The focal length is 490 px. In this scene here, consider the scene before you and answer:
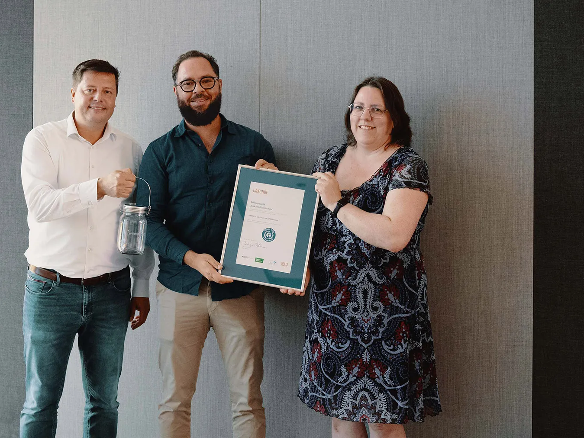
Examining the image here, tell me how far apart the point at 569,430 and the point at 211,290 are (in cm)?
171

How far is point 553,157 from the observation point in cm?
223

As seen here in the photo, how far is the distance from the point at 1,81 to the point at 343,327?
2319 mm

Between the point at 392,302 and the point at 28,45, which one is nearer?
the point at 392,302

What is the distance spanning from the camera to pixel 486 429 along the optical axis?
2291 mm

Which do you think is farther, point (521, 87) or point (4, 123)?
point (4, 123)

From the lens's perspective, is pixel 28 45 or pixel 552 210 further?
pixel 28 45

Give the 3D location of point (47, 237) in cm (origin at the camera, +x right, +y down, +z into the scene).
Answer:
(-102, 8, 201)

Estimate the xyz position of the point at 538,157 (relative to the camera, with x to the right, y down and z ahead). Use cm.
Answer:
(109, -27, 224)

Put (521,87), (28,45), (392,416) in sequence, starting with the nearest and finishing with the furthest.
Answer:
(392,416) < (521,87) < (28,45)

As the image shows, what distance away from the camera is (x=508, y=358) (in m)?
2.27

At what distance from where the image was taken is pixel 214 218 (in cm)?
209

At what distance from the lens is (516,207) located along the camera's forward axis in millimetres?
2255

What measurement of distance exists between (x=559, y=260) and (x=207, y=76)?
175 cm

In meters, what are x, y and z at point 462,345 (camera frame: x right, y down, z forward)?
(0.78, 0.58, 2.30)

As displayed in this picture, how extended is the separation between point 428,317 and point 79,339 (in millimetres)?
1476

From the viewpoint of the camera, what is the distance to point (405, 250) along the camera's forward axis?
188 centimetres

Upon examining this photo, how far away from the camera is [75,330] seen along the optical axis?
2.04 meters

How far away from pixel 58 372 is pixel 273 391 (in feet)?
3.30

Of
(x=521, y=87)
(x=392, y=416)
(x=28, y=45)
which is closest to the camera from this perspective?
(x=392, y=416)

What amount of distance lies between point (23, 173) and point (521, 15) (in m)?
2.26

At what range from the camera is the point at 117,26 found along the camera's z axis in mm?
2550

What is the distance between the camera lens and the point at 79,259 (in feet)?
6.57
